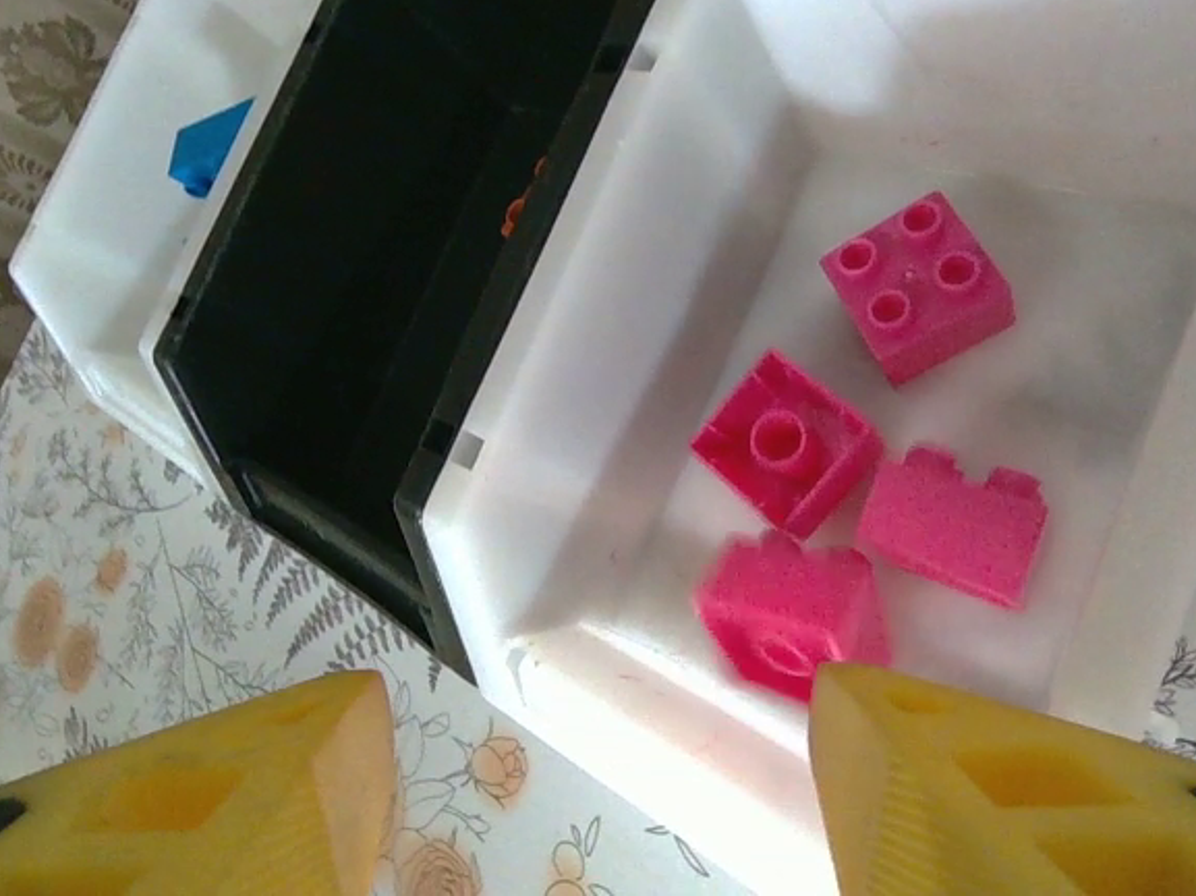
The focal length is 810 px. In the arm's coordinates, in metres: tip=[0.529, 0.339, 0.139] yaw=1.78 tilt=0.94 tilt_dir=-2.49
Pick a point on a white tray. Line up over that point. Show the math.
White tray: at (606, 525)
Where the gripper would land: (845, 709)
Gap right in the image ≈ -0.045 m
Gap up in the image ≈ 0.042 m
Image right, in the arm's axes = (cos(yaw), sin(yaw)) = (cos(1.78), sin(1.78)) = (-0.208, 0.978)
Image up, in the arm's axes = (-sin(yaw), cos(yaw)) = (-0.978, -0.208)
Move = gap right · image right + gap up · image up = -0.045 · (-0.208, 0.978) + 0.042 · (-0.978, -0.208) = (-0.032, -0.053) m
New position = tip + move = (0.529, 0.339) + (-0.032, -0.053) = (0.497, 0.286) m
Length of the move = √((-0.032)² + (-0.053)²) = 0.062 m
Lined up before moving (within 0.02 m)? 0.062 ≥ 0.02, so no
